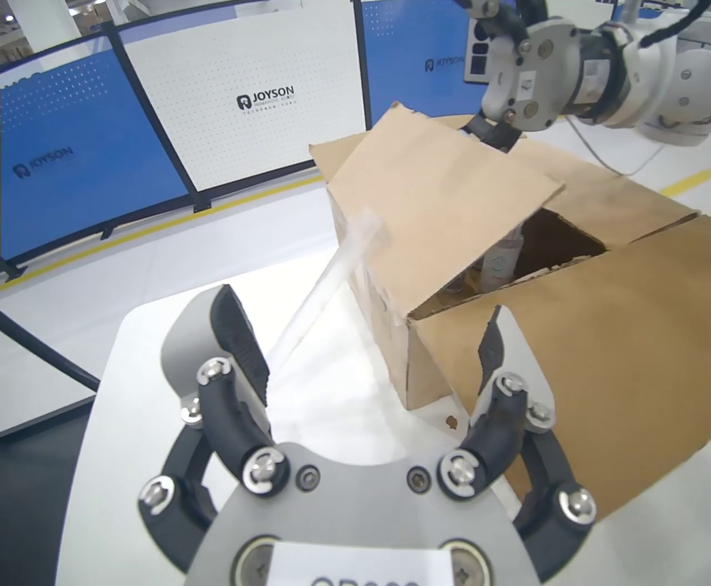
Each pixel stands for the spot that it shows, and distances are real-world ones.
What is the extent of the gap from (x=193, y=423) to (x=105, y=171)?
7.995ft

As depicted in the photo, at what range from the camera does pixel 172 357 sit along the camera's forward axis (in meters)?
0.078

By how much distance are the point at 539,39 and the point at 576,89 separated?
0.153ft

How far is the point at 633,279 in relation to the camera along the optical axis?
167 mm

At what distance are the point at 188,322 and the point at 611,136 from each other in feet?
11.559

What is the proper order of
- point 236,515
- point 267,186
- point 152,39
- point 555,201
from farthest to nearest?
point 267,186
point 152,39
point 555,201
point 236,515

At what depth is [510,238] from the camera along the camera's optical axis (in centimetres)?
29.8

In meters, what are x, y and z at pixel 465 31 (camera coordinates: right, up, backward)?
(0.810, 2.045, -1.926)

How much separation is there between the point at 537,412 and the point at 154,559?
0.354 metres

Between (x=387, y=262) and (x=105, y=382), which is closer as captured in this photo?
(x=387, y=262)

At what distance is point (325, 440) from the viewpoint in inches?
11.01

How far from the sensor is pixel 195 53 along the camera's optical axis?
1.488 meters

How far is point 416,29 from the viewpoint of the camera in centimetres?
182.2

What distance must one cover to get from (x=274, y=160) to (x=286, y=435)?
2247mm

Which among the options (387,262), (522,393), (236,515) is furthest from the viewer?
(387,262)

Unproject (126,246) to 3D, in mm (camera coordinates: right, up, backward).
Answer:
(-1640, 328, -1772)

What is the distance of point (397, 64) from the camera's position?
1.960 m

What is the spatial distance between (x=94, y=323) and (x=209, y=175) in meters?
1.253

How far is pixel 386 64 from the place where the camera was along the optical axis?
6.336ft

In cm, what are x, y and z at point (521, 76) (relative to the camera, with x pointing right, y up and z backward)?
(11.3, 15.4, -17.6)

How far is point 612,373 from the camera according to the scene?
0.442ft

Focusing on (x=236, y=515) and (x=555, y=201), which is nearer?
(x=236, y=515)

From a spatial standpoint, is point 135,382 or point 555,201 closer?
point 555,201
